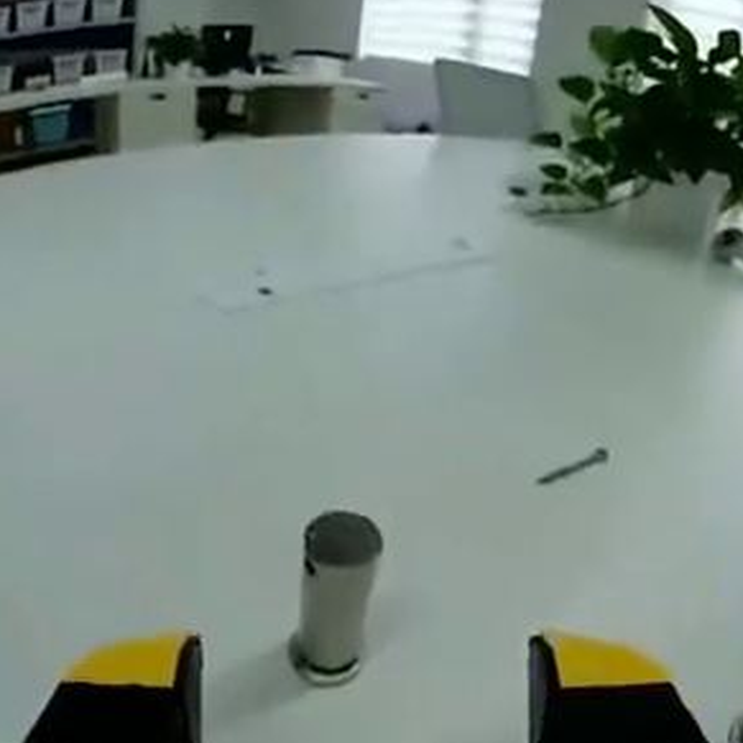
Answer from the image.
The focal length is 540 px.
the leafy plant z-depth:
58 centimeters
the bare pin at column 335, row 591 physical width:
2 centimeters
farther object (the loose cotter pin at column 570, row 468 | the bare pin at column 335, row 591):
The loose cotter pin
